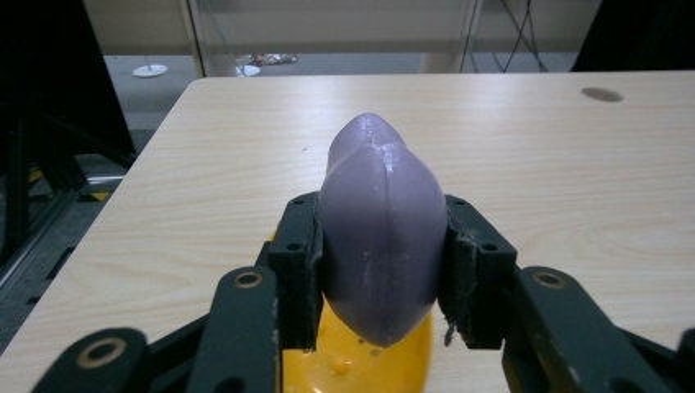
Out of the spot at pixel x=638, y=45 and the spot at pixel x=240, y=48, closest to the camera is the spot at pixel x=638, y=45.
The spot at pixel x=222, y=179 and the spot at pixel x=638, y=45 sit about 171.4 centimeters from each other.
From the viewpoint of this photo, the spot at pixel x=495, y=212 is 28.0 centimeters away.
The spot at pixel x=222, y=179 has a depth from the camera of 30.6 centimeters.
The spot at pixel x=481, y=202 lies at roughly 29.0 centimeters from the camera.
